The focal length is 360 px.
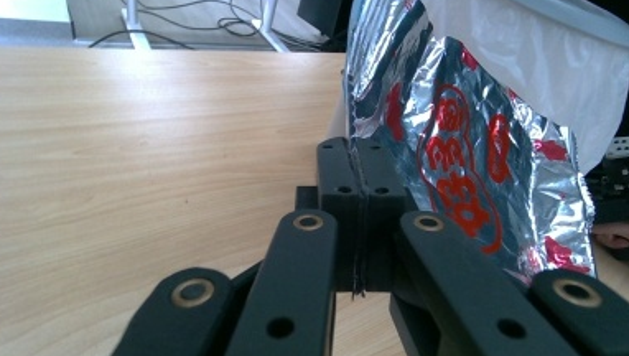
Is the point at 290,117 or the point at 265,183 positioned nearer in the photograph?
the point at 265,183

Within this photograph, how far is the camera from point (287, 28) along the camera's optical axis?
7.828 feet

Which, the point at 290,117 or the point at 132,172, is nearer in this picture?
the point at 132,172

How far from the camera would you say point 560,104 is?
9.29 inches

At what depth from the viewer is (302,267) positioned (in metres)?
0.064

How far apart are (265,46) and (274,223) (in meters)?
1.953

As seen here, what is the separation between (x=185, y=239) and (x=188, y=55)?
1.092 feet

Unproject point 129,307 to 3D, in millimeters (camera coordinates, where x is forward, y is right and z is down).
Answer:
(261, -133, 93)

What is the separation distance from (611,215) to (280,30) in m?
2.254

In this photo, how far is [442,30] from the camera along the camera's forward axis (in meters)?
0.241

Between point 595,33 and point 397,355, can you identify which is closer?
point 595,33

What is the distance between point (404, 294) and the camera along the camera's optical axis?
0.271ft

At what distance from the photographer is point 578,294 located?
61mm

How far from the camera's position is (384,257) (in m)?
0.089

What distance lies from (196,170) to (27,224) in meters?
0.143

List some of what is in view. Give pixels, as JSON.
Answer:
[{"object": "foil", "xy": [460, 155]}]

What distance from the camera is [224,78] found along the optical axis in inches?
20.27

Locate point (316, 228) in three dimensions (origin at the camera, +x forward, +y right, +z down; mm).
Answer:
(76, 1, 11)
